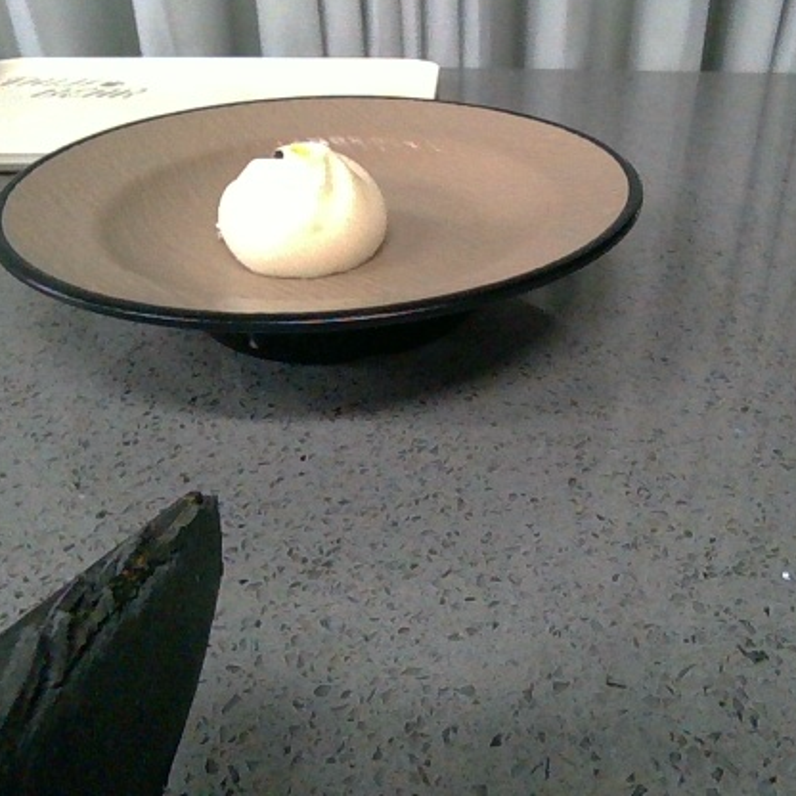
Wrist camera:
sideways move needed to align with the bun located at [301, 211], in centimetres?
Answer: 5.7 centimetres to the left
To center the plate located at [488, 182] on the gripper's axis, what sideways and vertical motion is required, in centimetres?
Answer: 0.7 centimetres to the right and 3.2 centimetres down
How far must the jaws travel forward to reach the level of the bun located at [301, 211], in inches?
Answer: 6.2 inches
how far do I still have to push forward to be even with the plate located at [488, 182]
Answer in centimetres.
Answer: 23.9 centimetres
